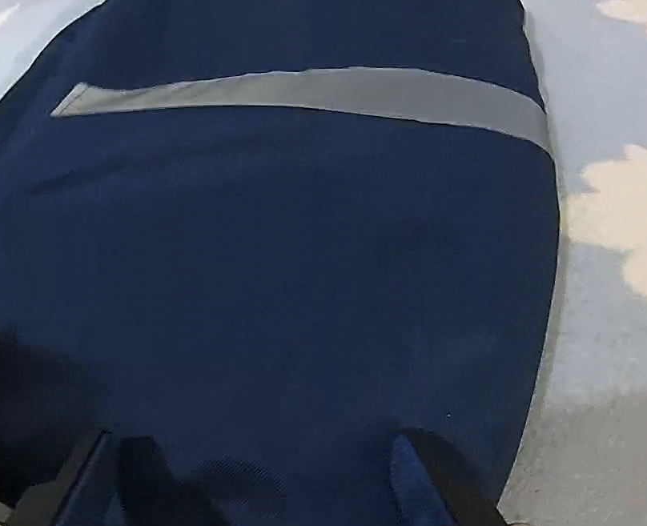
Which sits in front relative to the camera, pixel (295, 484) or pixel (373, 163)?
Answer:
Pixel (295, 484)
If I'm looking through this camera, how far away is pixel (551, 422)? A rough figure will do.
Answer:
Approximately 6 inches
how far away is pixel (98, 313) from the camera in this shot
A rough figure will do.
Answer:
Approximately 6 inches
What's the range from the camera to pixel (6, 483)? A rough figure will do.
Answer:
Approximately 5 inches
